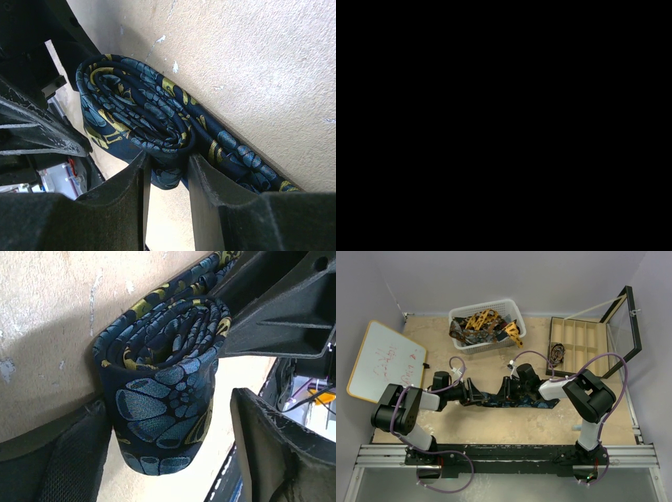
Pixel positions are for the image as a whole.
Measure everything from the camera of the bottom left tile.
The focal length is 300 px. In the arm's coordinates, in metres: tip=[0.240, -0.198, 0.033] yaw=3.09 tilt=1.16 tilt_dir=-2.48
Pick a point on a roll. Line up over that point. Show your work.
Roll: at (168, 408)
Where the gripper would land: (177, 395)
Offset right in the picture ~ -0.022 m
Offset up in the picture ~ 0.003 m
Picture right, in the arm's axes = (cos(yaw), sin(yaw)) = (cos(3.09), sin(3.09)) = (-0.999, 0.052)
Picture up, in the arm's axes = (-sin(yaw), cos(yaw)) = (-0.052, -0.999)
Move = offset right * picture right + offset up * picture up = -0.022 * (-0.999, 0.052) + 0.003 * (-0.052, -0.999) = (0.022, -0.004) m
New position = tip + move = (0.240, -0.198) + (0.022, -0.004) = (0.262, -0.202) m
Distance to move = sqrt(0.022**2 + (-0.004)**2) = 0.022 m
Already lined up (within 0.02 m)? 0.022 >= 0.02, so no
